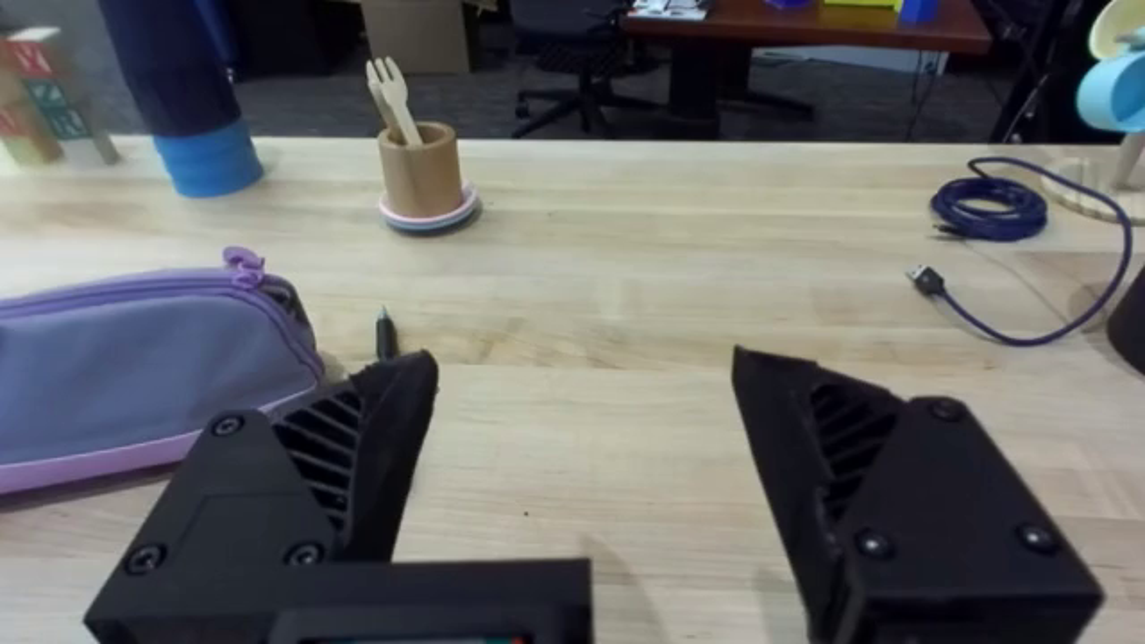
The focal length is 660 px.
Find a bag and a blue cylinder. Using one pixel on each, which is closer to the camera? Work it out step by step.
Bag: at (140, 351), depth ≈ 31.0 cm
Blue cylinder: at (212, 163), depth ≈ 55.4 cm
Comparison: 31.0 < 55.4
Answer: bag
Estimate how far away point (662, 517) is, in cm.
32.0
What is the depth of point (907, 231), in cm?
50.9
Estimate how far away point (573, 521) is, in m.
0.321
